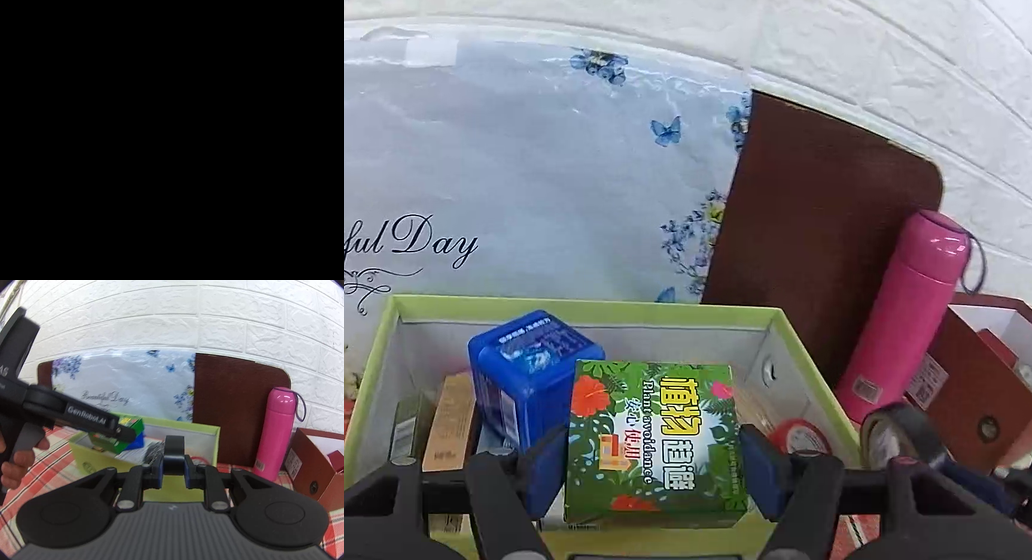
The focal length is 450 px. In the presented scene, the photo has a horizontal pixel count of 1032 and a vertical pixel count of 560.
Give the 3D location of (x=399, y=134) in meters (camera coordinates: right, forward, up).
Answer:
(-0.154, 0.197, 0.084)

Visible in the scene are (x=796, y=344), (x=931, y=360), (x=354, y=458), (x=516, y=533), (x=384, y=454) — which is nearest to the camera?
(x=516, y=533)

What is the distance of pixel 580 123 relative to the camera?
0.231 m

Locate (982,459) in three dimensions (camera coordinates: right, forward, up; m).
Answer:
(0.286, 0.329, -0.159)

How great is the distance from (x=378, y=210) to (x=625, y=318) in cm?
17.6

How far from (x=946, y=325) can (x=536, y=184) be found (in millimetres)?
390

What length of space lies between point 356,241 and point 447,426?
0.127 metres

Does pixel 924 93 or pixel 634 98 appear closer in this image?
pixel 634 98

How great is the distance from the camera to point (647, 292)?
30.3 cm

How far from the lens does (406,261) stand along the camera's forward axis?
23.4cm

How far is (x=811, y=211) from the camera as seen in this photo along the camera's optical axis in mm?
313

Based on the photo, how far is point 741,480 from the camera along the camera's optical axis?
0.124m

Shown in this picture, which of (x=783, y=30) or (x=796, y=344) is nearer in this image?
(x=783, y=30)

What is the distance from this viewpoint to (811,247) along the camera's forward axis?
330mm

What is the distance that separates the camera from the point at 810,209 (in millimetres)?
312

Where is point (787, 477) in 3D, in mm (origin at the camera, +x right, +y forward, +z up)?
(25, 99, -48)

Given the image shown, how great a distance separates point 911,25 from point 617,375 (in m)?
0.334

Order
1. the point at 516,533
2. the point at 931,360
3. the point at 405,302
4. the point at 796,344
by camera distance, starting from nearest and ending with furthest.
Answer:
the point at 516,533 < the point at 405,302 < the point at 796,344 < the point at 931,360

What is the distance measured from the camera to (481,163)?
0.731 feet

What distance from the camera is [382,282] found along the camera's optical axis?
0.235 meters

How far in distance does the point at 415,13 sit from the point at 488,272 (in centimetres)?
16.9

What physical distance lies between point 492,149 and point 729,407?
0.184 meters

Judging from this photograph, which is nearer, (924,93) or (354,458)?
(354,458)
